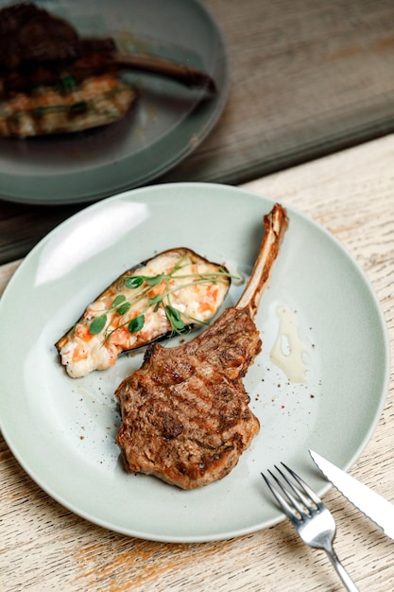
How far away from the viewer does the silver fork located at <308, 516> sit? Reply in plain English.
The distance from the camera to the silver fork located at <308, 516> is 65.5 centimeters.

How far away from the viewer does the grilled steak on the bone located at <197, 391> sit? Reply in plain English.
The distance from the camera to the grilled steak on the bone located at <197, 391> is 68.3 centimeters.

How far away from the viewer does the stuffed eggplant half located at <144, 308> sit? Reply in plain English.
The distance from the camera to the stuffed eggplant half located at <144, 308> is 74.7 centimeters.

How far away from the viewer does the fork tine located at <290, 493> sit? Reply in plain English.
The distance from the camera to the fork tine located at <290, 493> is 66.6 centimeters.

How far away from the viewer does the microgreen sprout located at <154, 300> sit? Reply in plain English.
The distance from the camera to the microgreen sprout located at <154, 300> is 74.3 centimeters.

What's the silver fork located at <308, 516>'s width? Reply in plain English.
The silver fork located at <308, 516> has a width of 2.3 centimeters.

